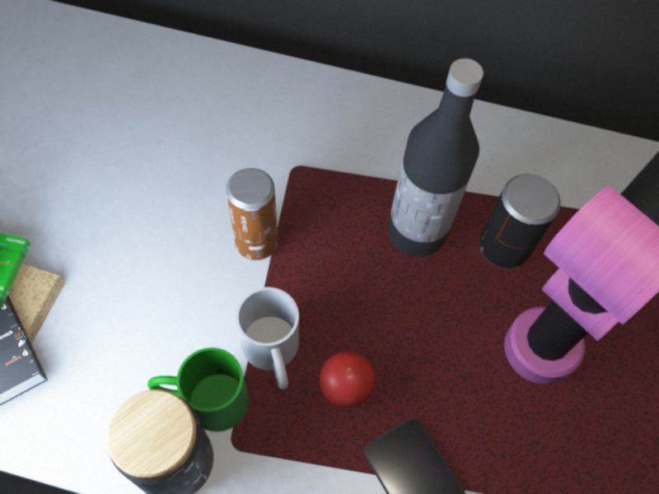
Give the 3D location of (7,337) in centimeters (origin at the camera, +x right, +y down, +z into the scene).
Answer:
(-34.9, 9.9, 77.4)

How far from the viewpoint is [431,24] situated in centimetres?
101.1

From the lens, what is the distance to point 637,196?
49.5cm

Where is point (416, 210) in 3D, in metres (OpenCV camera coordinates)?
(0.098, -0.041, 0.802)

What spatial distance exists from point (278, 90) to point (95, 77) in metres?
0.26

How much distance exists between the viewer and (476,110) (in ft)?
3.31

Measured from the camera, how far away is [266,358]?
0.79 m

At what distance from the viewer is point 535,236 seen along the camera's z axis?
816 mm

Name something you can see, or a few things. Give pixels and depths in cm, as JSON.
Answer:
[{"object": "can", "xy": [519, 220], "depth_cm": 78.9}, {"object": "jar", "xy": [160, 444], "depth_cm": 64.5}, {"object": "mug", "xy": [268, 326], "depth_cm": 84.2}]

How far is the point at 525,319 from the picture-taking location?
32.47 inches

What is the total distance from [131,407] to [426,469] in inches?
12.63

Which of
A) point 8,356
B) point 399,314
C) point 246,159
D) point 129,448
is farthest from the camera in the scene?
point 246,159

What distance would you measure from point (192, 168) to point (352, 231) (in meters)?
0.23

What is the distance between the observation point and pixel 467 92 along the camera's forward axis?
64.9 cm

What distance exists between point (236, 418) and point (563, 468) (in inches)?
14.28

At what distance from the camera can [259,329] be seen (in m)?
0.84

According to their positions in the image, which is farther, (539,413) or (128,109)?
(128,109)

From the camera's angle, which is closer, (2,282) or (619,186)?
(2,282)
